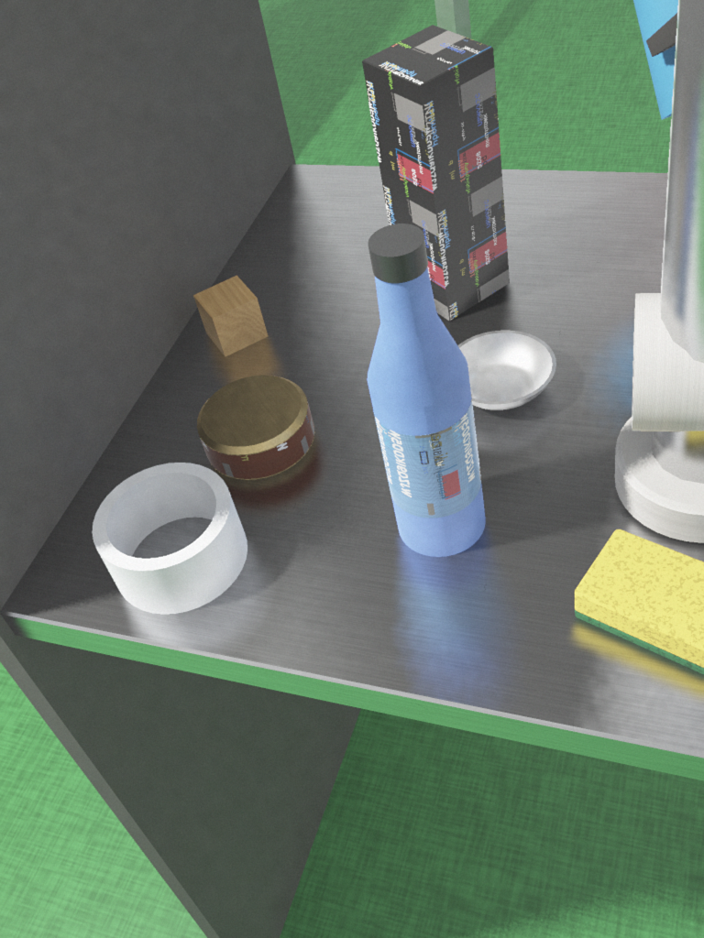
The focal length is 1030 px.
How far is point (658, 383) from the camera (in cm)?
58.5
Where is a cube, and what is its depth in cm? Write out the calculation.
Location: (231, 315)
Edge pixels: (217, 284), (246, 346)
Size in the image = sqrt((246 - 217)**2 + (346 - 284)**2) = 68 px
Actual size ~ 5.8 cm
Depth = focal length * actual size / size in the image = 1030 * 5.8 / 68 = 87.9 cm
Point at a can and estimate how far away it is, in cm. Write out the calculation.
Location: (256, 427)
Edge pixels: (203, 444), (309, 409)
Size in the image = sqrt((309 - 203)**2 + (444 - 409)**2) = 112 px
Actual size ~ 8.2 cm
Depth = focal length * actual size / size in the image = 1030 * 8.2 / 112 = 75.4 cm
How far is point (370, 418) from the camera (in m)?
0.79
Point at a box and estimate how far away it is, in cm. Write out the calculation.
Location: (443, 158)
Edge pixels: (423, 29), (469, 307)
Size in the image = sqrt((469 - 423)**2 + (307 - 29)**2) = 282 px
Actual size ~ 21.8 cm
Depth = focal length * actual size / size in the image = 1030 * 21.8 / 282 = 79.6 cm
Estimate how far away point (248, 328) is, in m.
0.86
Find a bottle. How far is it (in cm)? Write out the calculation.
Location: (423, 403)
Edge pixels: (370, 396), (469, 384)
Size in the image = sqrt((469 - 370)**2 + (396 - 384)**2) = 100 px
Actual size ~ 5.8 cm
Depth = focal length * actual size / size in the image = 1030 * 5.8 / 100 = 59.7 cm
